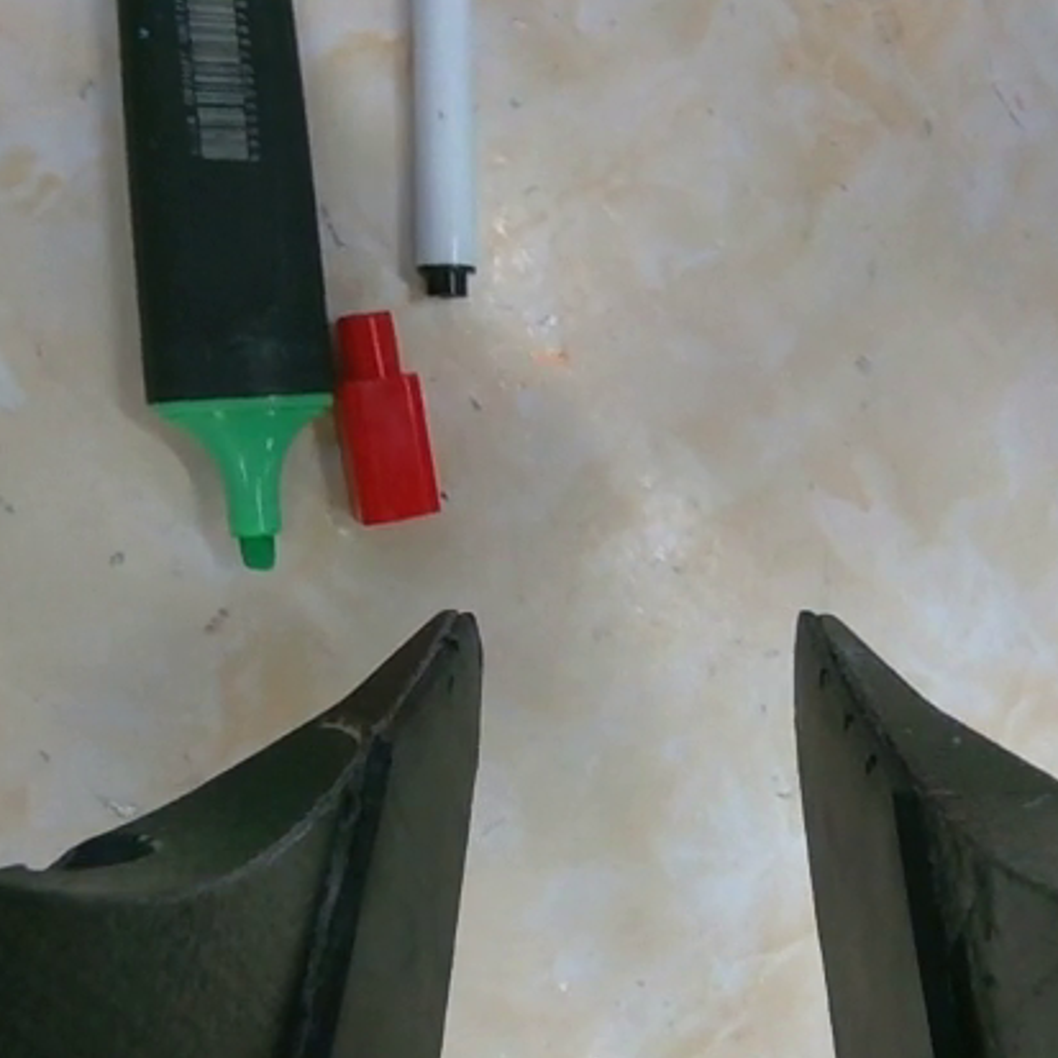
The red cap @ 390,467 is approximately 1.4 cm in width.
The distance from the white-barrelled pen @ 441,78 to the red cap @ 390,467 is 6.4 cm.
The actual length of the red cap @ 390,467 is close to 3.3 cm.
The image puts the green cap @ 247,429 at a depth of 16.5 cm.
